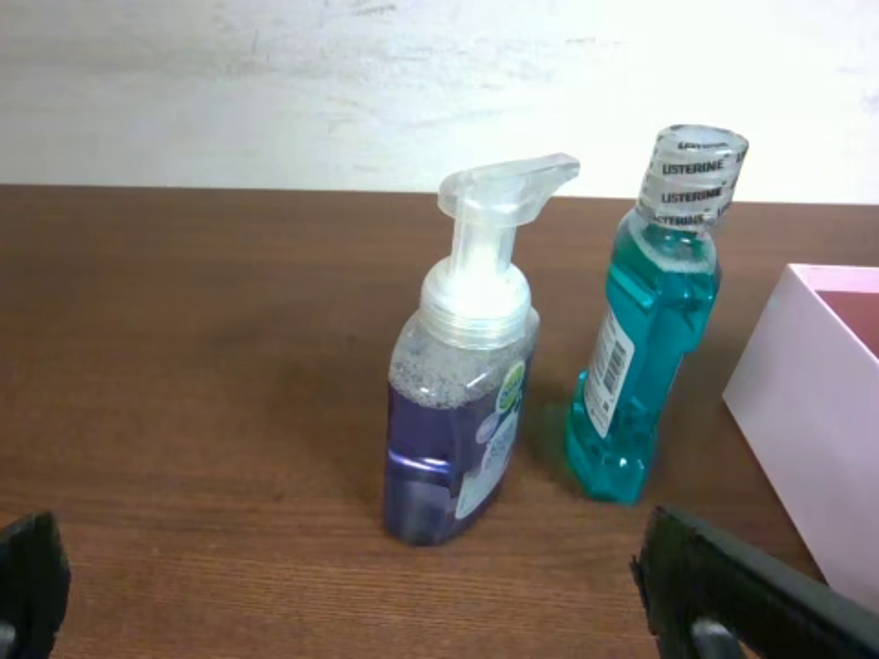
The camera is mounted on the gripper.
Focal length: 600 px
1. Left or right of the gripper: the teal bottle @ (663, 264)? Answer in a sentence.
Compared with the jaws, the teal bottle is off to the right.
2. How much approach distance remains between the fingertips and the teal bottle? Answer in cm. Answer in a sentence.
Measured along the approach axis, the fingertips are short of the teal bottle by 15.0 centimetres.
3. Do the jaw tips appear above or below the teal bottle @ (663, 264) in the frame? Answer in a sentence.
In the frame, the jaw tips are below the teal bottle @ (663, 264).
